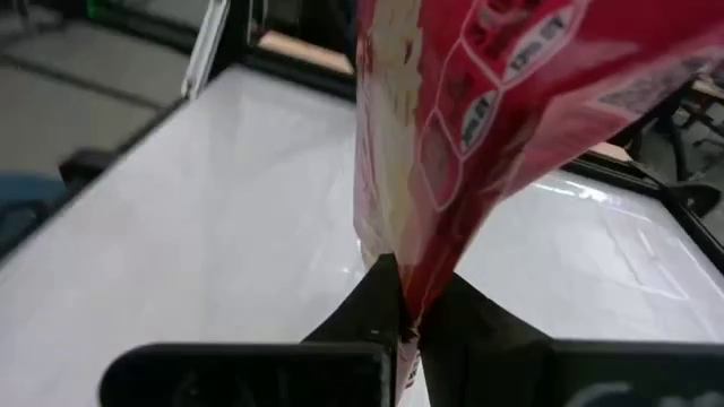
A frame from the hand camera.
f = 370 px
- Find the bag. Give the pixel, then the depth in centimeters.
- 410,282, 8.8 cm
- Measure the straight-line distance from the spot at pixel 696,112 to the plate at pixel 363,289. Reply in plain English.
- I don't see the plate anywhere in the frame.
